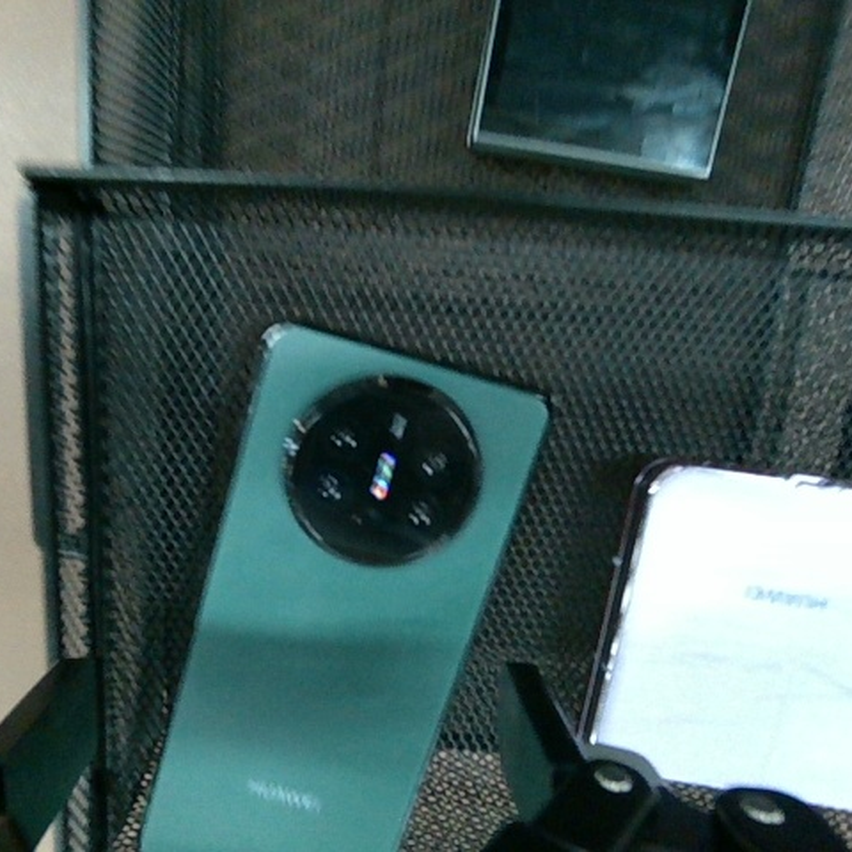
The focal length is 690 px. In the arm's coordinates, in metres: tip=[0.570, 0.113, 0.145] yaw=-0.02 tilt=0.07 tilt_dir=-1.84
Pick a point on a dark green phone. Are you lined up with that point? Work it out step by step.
Dark green phone: at (347, 639)
Where the gripper would land: (307, 645)
Error right in the picture ≈ 0.010 m
Error up in the picture ≈ 0.002 m
Picture right, in the arm's axes = (cos(yaw), sin(yaw)) = (cos(-0.02), sin(-0.02)) = (1.000, -0.020)
Picture up, in the arm's axes = (-sin(yaw), cos(yaw)) = (0.020, 1.000)
Move = error right * picture right + error up * picture up = 0.010 * (1.000, -0.020) + 0.002 * (0.020, 1.000) = (0.010, 0.002) m
Goal = tip + move = (0.570, 0.113) + (0.010, 0.002) = (0.580, 0.115) m
Length of the move = sqrt(0.010^2 + 0.002^2) = 0.010 m
Lined up (within 0.02 m)? 0.010 < 0.02, so yes
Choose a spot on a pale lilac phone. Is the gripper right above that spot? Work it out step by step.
Pale lilac phone: at (765, 625)
Where the gripper would land: (307, 645)
Error right in the picture ≈ 0.114 m
Error up in the picture ≈ 0.009 m
Picture right, in the arm's axes = (cos(yaw), sin(yaw)) = (cos(-0.02), sin(-0.02)) = (1.000, -0.020)
Picture up, in the arm's axes = (-sin(yaw), cos(yaw)) = (0.020, 1.000)
Move = error right * picture right + error up * picture up = 0.114 * (1.000, -0.020) + 0.009 * (0.020, 1.000) = (0.114, 0.007) m
Goal = tip + move = (0.570, 0.113) + (0.114, 0.007) = (0.684, 0.120) m
Length of the move = sqrt(0.114^2 + 0.007^2) = 0.114 m
Lined up (within 0.02 m)? 0.114 >= 0.02, so no
